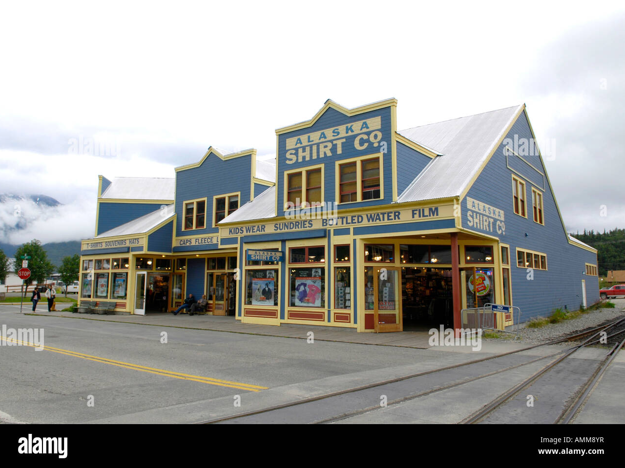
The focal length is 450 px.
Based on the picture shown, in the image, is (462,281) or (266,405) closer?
(266,405)

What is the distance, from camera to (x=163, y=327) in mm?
20806

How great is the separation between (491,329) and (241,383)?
1162 centimetres

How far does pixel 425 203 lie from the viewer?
643 inches

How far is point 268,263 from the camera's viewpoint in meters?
21.5

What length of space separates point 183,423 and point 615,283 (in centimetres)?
9190

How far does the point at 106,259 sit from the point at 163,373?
2343 cm

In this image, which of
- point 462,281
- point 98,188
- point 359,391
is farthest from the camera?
point 98,188

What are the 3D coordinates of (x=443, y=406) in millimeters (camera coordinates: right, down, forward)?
(2049, 2715, 7026)

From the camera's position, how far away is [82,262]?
32.6 meters

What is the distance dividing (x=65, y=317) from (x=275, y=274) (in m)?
14.7

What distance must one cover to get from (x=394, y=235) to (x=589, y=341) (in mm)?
8006

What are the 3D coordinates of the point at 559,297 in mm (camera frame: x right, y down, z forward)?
(15367, 3936, 27909)

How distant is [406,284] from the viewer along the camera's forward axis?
24.4 meters

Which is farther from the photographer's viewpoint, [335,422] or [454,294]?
[454,294]

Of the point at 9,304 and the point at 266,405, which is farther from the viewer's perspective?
the point at 9,304

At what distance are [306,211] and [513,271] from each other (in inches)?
388

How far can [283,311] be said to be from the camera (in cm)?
2053

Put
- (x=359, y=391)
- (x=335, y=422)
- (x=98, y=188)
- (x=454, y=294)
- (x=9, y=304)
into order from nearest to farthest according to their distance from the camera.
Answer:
(x=335, y=422) < (x=359, y=391) < (x=454, y=294) < (x=98, y=188) < (x=9, y=304)

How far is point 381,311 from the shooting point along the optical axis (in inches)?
714

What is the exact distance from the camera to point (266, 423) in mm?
6014

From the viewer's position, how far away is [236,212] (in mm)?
24658
